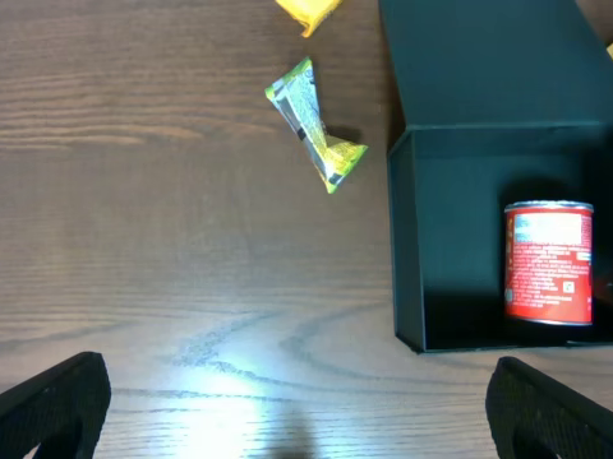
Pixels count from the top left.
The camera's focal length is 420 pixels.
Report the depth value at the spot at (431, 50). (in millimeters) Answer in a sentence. The camera is 384 millimetres from the spot at (431, 50).
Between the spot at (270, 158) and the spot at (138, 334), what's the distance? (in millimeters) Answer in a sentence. I get 218 millimetres.
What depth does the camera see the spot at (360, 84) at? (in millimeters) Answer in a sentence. The spot at (360, 84) sits about 426 millimetres away.
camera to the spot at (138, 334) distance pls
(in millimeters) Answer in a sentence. It's roughly 402 millimetres from the lens.
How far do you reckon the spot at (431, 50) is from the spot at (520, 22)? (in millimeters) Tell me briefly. Approximately 105 millimetres.
